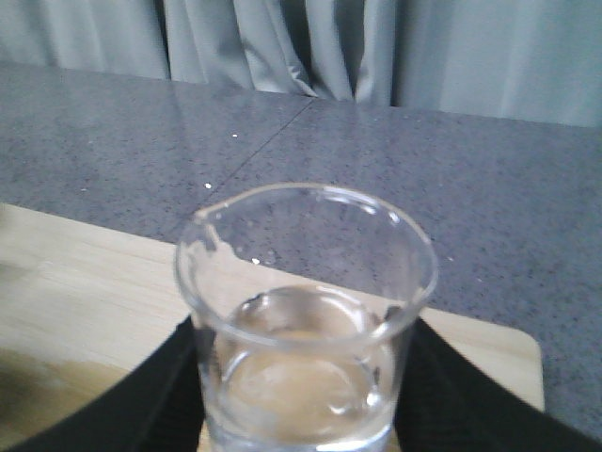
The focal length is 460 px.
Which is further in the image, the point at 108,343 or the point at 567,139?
the point at 567,139

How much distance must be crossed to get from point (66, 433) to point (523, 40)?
0.48m

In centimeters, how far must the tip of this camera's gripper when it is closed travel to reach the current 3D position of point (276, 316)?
1.0

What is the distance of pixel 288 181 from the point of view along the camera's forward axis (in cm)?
36.7

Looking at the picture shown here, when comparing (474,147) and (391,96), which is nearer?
(474,147)

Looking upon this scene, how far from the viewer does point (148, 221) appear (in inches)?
12.48

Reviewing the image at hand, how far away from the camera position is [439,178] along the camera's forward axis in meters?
0.37

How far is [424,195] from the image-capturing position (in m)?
0.35

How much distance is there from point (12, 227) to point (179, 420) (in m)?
0.25

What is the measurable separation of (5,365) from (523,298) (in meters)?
0.25

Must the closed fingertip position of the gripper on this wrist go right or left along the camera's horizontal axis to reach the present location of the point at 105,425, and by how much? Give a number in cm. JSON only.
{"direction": "left", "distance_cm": 2.9}

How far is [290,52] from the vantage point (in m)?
0.52

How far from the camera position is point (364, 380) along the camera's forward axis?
0.10 metres

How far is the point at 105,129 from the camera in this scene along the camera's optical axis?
0.46 meters

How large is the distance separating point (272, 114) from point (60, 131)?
211 millimetres

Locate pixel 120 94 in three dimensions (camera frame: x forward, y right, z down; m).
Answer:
(0.558, -0.221, -0.146)

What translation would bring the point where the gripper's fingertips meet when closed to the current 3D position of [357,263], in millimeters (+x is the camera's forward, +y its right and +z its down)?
(14, 15, -18)

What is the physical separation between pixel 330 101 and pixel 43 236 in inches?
13.76

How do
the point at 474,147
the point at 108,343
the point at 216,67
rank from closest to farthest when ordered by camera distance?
the point at 108,343
the point at 474,147
the point at 216,67

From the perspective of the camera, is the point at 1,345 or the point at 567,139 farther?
the point at 567,139

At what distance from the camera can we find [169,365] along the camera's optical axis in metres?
0.09

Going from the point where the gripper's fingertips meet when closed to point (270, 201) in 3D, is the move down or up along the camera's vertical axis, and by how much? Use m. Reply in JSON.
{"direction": "up", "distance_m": 0.035}

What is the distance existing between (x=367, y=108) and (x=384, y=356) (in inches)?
17.13

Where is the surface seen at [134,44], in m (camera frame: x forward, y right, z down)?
(0.607, -0.223, -0.223)

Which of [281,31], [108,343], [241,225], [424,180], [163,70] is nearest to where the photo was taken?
[241,225]

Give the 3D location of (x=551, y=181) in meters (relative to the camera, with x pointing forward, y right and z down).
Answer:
(0.361, 0.192, -0.027)

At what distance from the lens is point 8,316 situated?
0.710 feet
